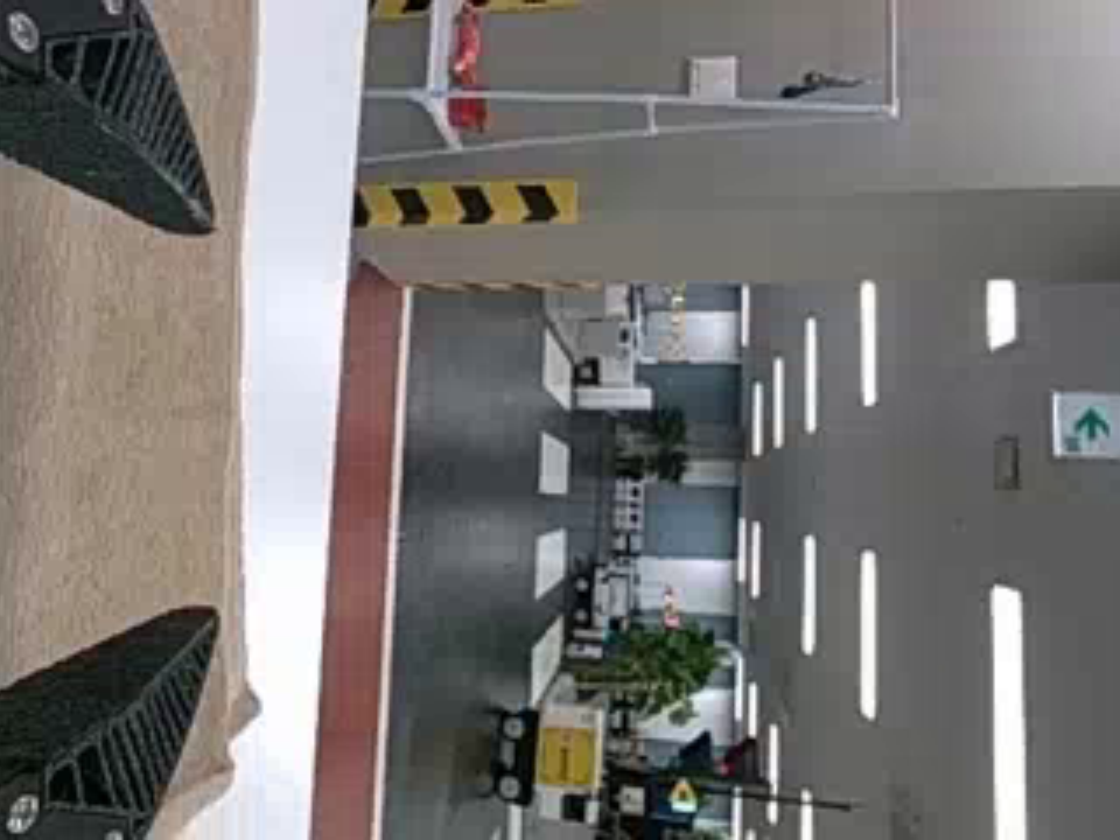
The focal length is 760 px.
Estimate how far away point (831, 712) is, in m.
7.074
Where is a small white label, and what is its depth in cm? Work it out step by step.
Position in the image: (1090, 414)
Edges: (1093, 393), (1093, 456)
Apparent size = 456 - 393 = 63 px
Real size: about 21.9 cm
Depth = focal length * real size / apparent size = 760 * 21.9 / 63 = 264.2 cm
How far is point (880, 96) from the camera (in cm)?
198.2
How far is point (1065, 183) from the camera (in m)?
1.859
